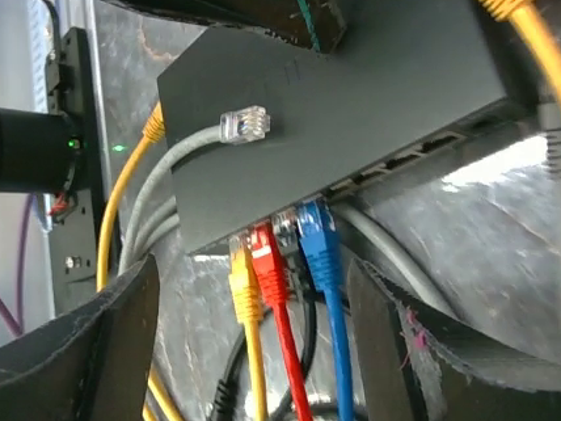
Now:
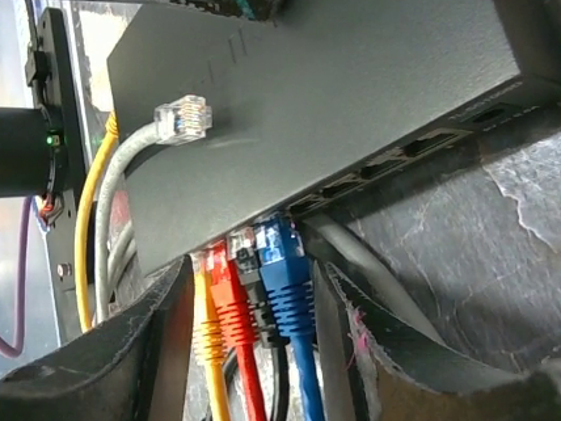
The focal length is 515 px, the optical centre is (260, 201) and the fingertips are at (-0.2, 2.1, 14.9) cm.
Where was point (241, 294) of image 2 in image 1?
[280, 262]
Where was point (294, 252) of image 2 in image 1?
[329, 227]
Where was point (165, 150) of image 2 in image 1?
[219, 149]
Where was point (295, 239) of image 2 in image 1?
[329, 218]
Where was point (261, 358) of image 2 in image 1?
[292, 313]
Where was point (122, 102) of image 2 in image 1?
[173, 111]
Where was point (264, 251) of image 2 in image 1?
[304, 225]
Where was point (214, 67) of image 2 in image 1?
[269, 86]
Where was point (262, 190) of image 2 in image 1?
[307, 179]
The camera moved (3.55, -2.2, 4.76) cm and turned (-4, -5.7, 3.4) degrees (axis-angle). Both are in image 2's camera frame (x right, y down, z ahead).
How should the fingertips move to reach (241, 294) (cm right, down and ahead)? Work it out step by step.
In image 1: (280, 262)
Lens distortion: small
With the camera's turn undone = (280, 262) rotated by (4, 5.7, -3.4) degrees = (334, 223)
Parallax in x = 334 - 241 = 93 px
Pixels from centre = 334 - 260 = 74 px
Depth = (focal length * move right - pixels from centre * move ahead) / parallax = (515 * 3.55 - 74 * 4.76) / 93 = (1828.25 - 352.24) / 93 = 1476.01 / 93 = 15.9 cm
Right of the camera = (x - centre x) * depth / focal length = (241 - 260) * 15.9 / 515 = -0.6 cm
Down from the camera = (y - centre y) * depth / focal length = (294 - 201) * 15.9 / 515 = 2.9 cm
From the fingertips = (right, down, depth) - fingertips = (-0.6, 2.9, 15.9) - (-0.2, 2.1, 14.9) = (-0.4, 0.8, 1.0) cm
Between the fingers? maybe
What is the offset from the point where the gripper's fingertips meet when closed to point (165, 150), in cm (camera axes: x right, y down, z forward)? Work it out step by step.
In image 1: (219, 149)
Lens distortion: small
With the camera's turn undone = (219, 149) rotated by (4, 5.7, -3.4) degrees = (266, 114)
Parallax in x = 266 - 165 = 101 px
Pixels from centre = 266 - 260 = 6 px
Depth = (focal length * move right - pixels from centre * move ahead) / parallax = (515 * 3.55 - 6 * 4.76) / 101 = (1828.25 - 28.56) / 101 = 1799.69 / 101 = 17.8 cm
Right of the camera = (x - centre x) * depth / focal length = (165 - 260) * 17.8 / 515 = -3.3 cm
Down from the camera = (y - centre y) * depth / focal length = (150 - 201) * 17.8 / 515 = -1.8 cm
From the fingertips = (right, down, depth) - fingertips = (-3.3, -1.8, 17.8) - (-0.2, 2.1, 14.9) = (-3.1, -3.9, 2.9) cm
Between the fingers? no
